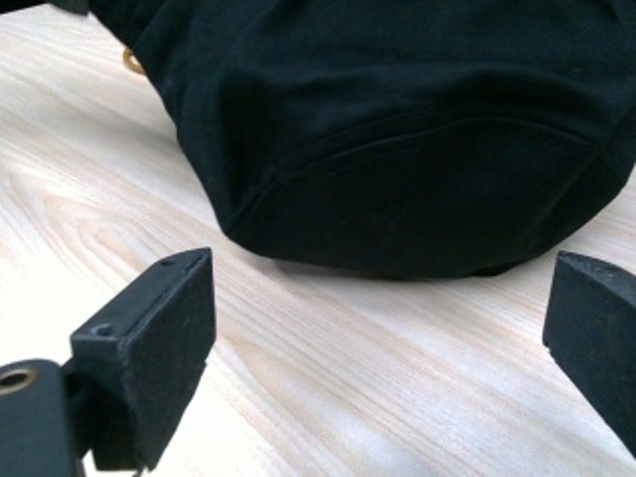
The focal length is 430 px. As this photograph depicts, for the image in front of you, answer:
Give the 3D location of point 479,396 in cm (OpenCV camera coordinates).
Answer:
(5.5, 5.4, 14.3)

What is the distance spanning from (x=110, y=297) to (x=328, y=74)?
13.4 cm

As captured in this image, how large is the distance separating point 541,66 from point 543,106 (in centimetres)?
1.2

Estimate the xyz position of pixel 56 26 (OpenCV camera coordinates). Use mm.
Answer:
(-295, -239, 498)

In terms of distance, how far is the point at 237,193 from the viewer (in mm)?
157

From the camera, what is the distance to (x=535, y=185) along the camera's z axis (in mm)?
140

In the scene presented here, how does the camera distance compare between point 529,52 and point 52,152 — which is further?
point 52,152

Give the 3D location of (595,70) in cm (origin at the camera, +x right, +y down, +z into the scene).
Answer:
(8.9, -5.4, 13.3)

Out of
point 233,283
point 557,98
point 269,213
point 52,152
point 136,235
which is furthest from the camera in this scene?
point 52,152

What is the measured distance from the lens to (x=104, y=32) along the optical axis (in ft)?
1.535

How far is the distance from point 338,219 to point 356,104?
0.134 ft

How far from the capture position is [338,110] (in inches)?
5.23

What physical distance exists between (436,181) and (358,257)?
0.142 ft

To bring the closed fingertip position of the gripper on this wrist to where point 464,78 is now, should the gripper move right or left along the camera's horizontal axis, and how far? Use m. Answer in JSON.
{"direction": "right", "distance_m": 0.029}

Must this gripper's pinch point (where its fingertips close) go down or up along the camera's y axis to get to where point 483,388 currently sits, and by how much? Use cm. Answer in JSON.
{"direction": "down", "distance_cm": 4.3}

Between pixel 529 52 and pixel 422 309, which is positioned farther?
pixel 422 309

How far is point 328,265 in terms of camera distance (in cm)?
17.6

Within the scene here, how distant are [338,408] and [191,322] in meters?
0.084

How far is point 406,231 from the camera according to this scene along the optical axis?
15.4 centimetres

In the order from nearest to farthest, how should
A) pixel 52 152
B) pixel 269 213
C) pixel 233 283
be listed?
pixel 269 213, pixel 233 283, pixel 52 152

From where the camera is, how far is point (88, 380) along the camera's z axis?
2.45 inches

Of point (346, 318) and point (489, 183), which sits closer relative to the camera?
point (489, 183)

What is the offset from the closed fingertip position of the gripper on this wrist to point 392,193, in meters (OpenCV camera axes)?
(0.011, -0.024, 0.033)

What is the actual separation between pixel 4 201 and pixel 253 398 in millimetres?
199

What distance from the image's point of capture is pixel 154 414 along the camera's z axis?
0.068 m

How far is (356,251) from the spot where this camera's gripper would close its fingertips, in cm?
5.2

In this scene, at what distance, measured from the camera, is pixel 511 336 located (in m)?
0.159
